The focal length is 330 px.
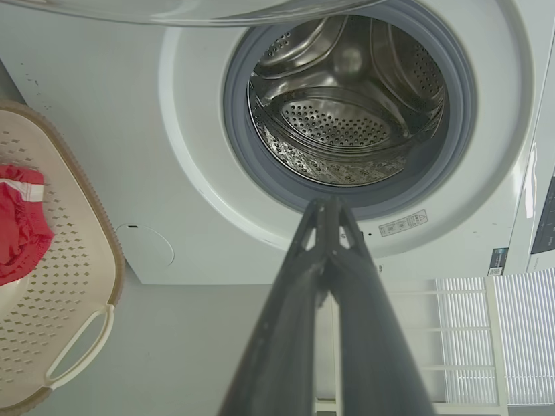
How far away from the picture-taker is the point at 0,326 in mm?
490

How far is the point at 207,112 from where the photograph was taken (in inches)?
19.05

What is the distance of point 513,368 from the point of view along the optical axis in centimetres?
139.6

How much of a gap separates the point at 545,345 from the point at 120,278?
176.8 centimetres

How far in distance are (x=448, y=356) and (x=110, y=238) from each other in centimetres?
162.9

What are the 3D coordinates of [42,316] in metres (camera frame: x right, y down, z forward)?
(-0.313, 0.146, 0.497)

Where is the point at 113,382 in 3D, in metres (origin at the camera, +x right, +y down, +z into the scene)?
(-0.314, 0.337, 0.705)

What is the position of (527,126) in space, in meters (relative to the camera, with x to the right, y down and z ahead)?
(0.321, -0.104, 0.371)

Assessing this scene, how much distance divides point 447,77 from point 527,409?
1.713 meters

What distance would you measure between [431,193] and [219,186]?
13.28 inches

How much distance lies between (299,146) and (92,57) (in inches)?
11.84

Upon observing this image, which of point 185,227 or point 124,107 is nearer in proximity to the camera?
point 124,107

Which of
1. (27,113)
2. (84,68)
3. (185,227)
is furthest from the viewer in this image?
(185,227)

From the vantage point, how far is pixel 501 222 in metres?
0.464

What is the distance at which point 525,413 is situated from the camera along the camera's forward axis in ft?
4.388

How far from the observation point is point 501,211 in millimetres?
453

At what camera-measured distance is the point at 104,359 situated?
0.687m

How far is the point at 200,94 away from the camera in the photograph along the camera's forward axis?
470 millimetres

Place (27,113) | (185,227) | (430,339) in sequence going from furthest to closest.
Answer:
(430,339), (185,227), (27,113)

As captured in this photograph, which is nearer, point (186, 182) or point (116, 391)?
point (186, 182)

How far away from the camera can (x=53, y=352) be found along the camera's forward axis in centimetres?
45.3

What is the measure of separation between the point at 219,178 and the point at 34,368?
32.6 centimetres

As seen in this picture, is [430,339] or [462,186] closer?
[462,186]
